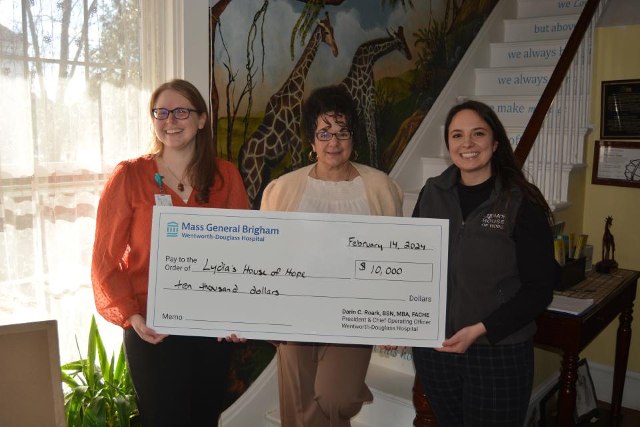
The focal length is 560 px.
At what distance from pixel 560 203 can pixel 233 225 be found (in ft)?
7.11

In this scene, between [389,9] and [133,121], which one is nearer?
[133,121]

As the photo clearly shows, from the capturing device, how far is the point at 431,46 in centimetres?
371

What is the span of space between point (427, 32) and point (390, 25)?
402 millimetres

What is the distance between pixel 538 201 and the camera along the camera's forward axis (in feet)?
5.20

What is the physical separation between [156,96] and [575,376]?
6.43 feet

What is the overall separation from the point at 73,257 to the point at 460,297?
1458 mm

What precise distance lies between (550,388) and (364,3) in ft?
8.03

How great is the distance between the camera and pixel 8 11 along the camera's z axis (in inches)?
73.0

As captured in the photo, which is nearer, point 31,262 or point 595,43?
point 31,262

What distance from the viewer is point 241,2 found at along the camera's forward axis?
8.17 ft

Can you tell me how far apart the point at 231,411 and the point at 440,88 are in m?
2.48

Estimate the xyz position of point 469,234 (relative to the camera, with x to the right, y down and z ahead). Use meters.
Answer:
(0.42, 0.06, 1.58)

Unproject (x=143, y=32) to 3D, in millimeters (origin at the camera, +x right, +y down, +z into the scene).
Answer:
(-706, -724, 2234)

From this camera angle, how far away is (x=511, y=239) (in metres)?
1.56

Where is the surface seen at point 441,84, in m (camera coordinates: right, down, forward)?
(0.83, -0.89, 3.83)

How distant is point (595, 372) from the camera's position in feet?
11.6

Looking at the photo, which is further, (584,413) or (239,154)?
(584,413)

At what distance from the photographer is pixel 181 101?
1.69 meters

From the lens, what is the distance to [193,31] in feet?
7.50

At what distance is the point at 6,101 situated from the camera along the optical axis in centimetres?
189

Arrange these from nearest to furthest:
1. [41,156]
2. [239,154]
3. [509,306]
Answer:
[509,306], [41,156], [239,154]

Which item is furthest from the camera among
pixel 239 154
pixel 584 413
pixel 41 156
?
pixel 584 413
